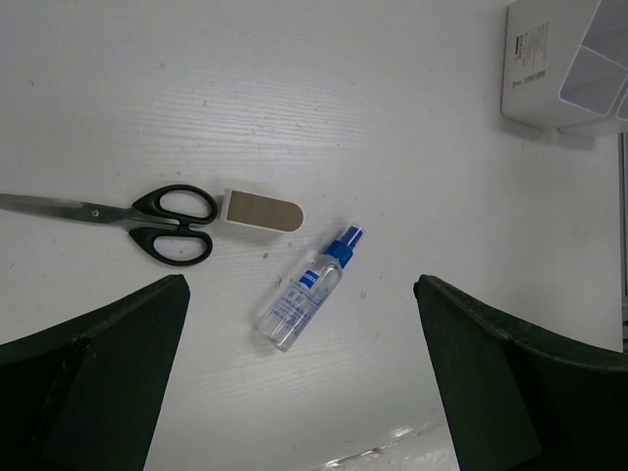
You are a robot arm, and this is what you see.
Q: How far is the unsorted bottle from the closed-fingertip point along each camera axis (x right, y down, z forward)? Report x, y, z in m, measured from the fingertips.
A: (-0.020, 0.050, 0.168)
